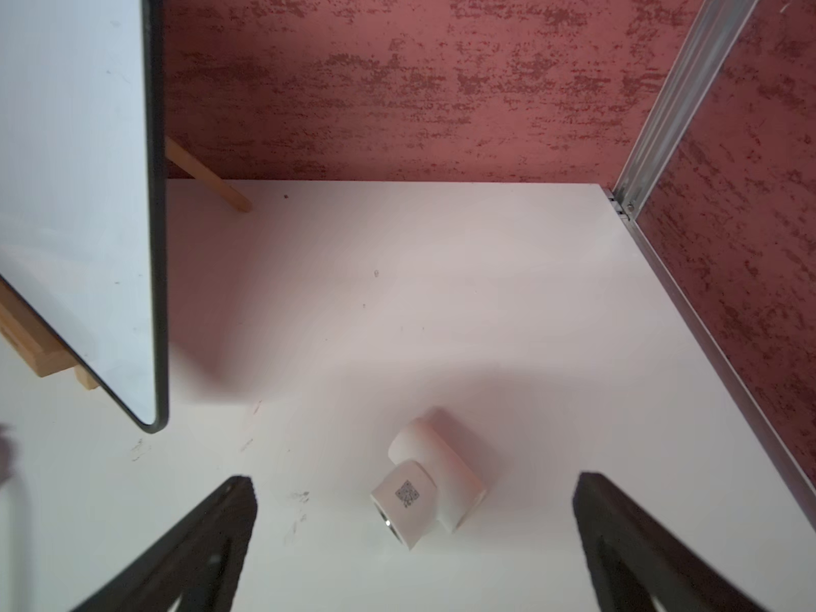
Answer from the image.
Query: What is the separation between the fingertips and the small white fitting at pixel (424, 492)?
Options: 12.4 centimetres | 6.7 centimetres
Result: 12.4 centimetres
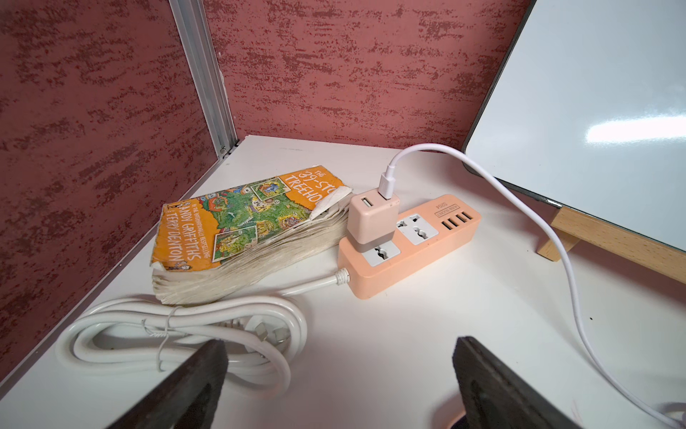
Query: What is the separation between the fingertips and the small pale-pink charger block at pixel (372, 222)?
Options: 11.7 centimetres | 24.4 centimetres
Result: 11.7 centimetres
